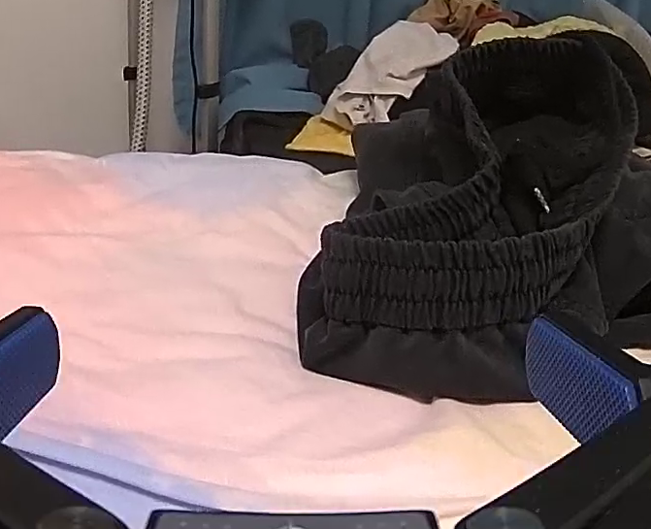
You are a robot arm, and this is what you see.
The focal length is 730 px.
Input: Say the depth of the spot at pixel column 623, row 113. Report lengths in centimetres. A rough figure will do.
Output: Its depth is about 47 cm.
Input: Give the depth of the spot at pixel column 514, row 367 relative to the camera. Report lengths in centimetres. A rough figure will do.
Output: It's 40 cm away.
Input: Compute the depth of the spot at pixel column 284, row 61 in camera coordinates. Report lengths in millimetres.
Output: I'd estimate 1539 mm.
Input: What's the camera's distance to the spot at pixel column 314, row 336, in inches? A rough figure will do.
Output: 16 in, roughly.
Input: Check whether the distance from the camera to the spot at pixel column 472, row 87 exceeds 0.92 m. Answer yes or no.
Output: No
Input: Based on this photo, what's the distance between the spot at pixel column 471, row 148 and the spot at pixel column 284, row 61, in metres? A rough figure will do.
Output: I'd say 1.14 m.
